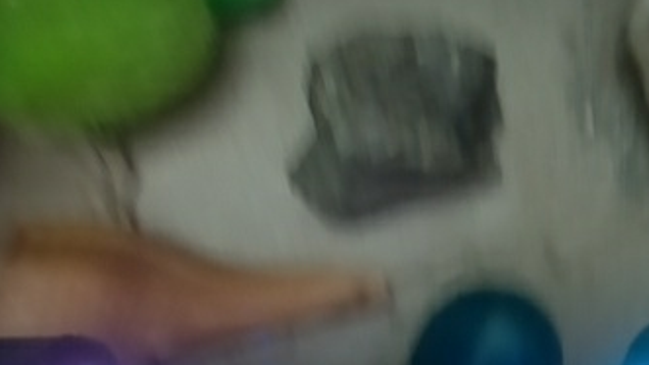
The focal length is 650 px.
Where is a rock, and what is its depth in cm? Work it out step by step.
Pixel: (402, 104)
Edges: (392, 33), (397, 204)
Apparent size = √((397 - 392)² + (204 - 33)²) = 171 px
Actual size ≈ 2.7 cm
Distance = focal length × actual size / apparent size = 650 × 2.7 / 171 = 10.3 cm
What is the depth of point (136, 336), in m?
0.101
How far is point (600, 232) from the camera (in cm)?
12.3
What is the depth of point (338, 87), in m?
0.099
